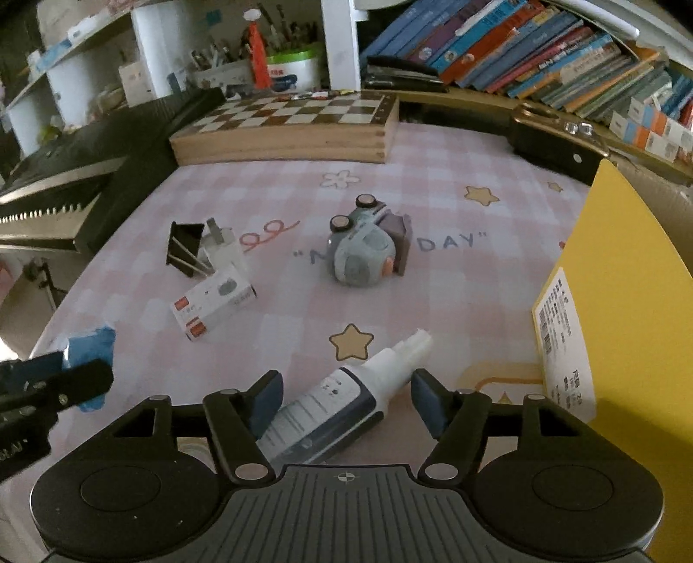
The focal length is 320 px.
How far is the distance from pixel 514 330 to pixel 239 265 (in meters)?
0.197

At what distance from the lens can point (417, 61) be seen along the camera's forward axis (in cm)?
39.9

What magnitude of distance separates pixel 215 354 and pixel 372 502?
16.8 centimetres

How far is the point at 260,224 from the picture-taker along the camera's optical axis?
27.2cm

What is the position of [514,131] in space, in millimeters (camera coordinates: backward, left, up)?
(-319, -203, 204)

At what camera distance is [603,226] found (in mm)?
110

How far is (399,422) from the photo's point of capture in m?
0.159

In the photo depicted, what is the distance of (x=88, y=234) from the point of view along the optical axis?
0.287m

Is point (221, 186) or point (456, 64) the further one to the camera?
point (456, 64)

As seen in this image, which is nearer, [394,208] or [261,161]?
[394,208]

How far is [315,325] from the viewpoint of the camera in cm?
20.1

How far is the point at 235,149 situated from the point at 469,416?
380 millimetres

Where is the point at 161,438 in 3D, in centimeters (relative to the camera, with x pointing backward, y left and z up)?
(-6.0, 4.2, -3.2)

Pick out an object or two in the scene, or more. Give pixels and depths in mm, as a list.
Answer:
- pink checked tabletop [281,195]: 299 mm
- spray bottle [342,399]: 117 mm
- yellow folder [606,303]: 107 mm
- white plug [221,249]: 214 mm
- toy car [367,247]: 191 mm
- binder clips [184,247]: 215 mm

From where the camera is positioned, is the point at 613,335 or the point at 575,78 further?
the point at 575,78

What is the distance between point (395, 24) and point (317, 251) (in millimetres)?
415

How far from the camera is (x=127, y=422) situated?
0.063 metres

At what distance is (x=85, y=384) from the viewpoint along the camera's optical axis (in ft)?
0.389
